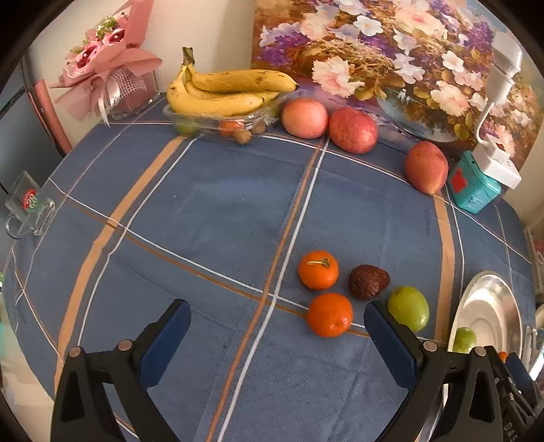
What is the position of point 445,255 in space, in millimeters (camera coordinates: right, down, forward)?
(221, 22, 204)

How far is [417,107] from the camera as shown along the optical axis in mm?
232

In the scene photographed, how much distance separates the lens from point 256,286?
191 millimetres

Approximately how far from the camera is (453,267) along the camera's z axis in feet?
0.645

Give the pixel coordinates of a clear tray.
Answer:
(210, 123)

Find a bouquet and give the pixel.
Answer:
[105,68]

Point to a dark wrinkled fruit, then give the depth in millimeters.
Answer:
(369, 281), 171 millimeters

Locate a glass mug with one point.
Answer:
(27,207)

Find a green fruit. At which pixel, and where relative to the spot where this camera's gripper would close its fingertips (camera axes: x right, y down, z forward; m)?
(408,308), offset (0.121, 0.028, 0.023)

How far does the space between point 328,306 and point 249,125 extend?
0.773ft

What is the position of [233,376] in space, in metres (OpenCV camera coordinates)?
(-0.037, 0.120, 0.152)

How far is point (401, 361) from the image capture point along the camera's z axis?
2.46 inches

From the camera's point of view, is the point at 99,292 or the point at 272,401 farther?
the point at 99,292

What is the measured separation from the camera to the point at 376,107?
0.877 ft

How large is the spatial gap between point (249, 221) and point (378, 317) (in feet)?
0.546

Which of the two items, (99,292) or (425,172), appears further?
(425,172)

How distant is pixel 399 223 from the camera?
0.226 metres

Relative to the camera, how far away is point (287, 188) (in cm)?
24.4

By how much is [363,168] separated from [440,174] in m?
0.120

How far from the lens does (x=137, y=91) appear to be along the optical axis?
0.982ft

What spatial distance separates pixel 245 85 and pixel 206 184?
0.160 meters
